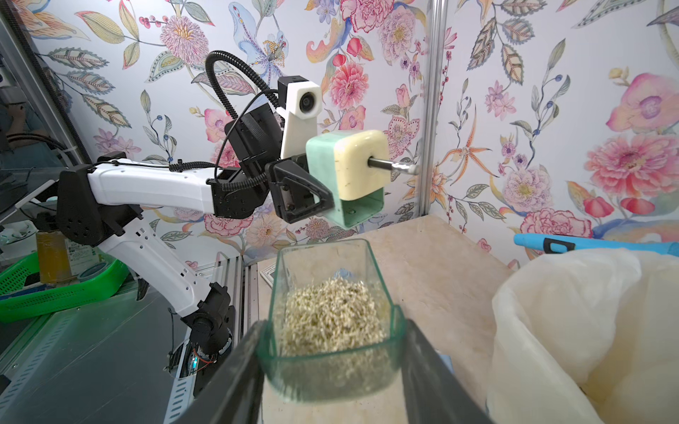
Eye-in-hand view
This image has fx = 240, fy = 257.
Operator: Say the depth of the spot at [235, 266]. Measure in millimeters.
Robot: Approximately 828 mm
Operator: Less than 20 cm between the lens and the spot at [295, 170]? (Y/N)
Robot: N
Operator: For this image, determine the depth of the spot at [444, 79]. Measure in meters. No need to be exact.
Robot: Approximately 0.78 m
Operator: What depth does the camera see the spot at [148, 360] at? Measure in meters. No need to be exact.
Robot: Approximately 0.56 m
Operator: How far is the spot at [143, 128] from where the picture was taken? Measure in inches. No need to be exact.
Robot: Approximately 25 in
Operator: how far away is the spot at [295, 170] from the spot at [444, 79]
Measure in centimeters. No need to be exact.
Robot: Approximately 77 cm
